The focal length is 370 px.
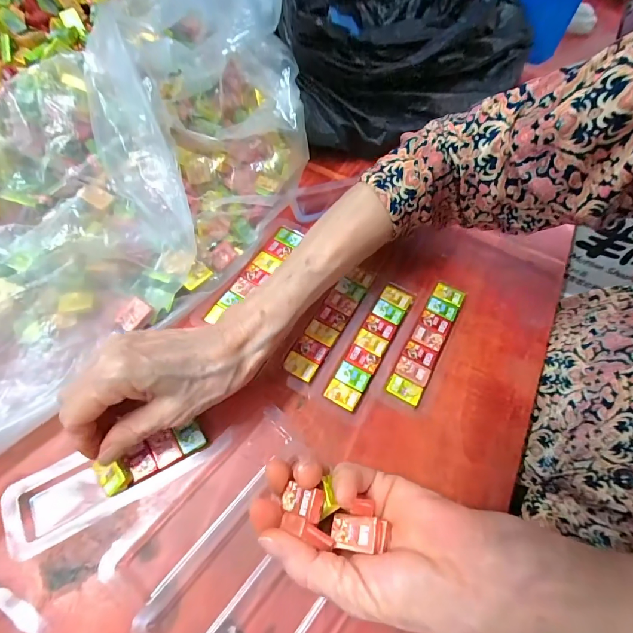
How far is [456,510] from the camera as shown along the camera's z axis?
7.40 inches

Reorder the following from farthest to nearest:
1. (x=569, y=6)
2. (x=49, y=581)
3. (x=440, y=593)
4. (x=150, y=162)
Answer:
1. (x=569, y=6)
2. (x=150, y=162)
3. (x=49, y=581)
4. (x=440, y=593)

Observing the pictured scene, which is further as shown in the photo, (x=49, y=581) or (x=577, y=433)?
(x=577, y=433)

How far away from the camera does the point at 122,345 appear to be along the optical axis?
0.716 feet

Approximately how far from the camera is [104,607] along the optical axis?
22.0 cm

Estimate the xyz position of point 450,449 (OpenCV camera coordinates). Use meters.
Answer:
(0.098, 0.097, 0.275)

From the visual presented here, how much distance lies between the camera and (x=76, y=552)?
0.23 meters

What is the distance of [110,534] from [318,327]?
0.649 ft

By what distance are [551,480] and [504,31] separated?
0.47 metres

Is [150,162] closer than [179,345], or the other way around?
[179,345]

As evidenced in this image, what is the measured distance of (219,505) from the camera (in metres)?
0.25

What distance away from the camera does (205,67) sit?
0.34 metres

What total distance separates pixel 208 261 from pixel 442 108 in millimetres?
291

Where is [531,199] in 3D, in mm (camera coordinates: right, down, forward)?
(157, -85, 272)

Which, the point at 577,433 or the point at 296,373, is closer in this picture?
the point at 296,373

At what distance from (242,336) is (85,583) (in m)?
0.17

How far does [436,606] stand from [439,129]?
0.971 ft

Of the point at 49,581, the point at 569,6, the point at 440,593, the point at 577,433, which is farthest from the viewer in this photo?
the point at 569,6

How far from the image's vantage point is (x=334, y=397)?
28.2 centimetres

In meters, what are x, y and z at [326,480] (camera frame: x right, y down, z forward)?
(0.005, 0.089, 0.204)

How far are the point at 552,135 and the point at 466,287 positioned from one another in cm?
14.1

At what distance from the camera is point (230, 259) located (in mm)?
327

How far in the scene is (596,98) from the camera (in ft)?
0.69
